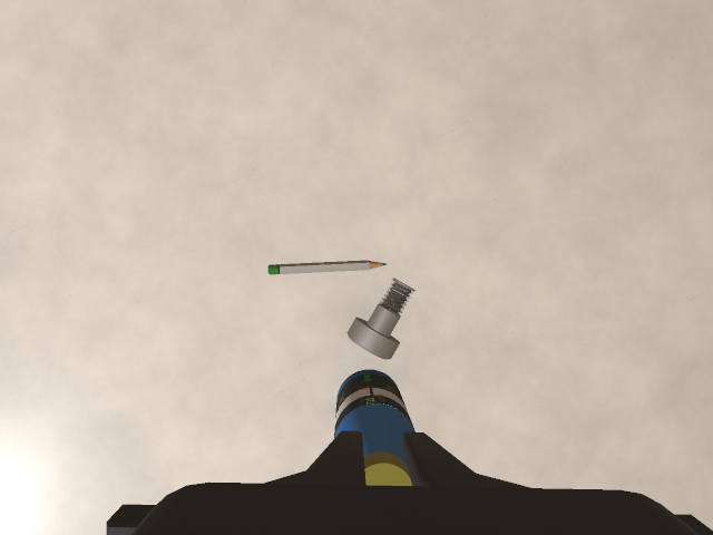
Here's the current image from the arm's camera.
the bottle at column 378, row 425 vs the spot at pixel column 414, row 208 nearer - the bottle at column 378, row 425
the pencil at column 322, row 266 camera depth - 361 millimeters
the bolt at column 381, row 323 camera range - 341 millimeters
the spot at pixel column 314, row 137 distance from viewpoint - 365 millimeters
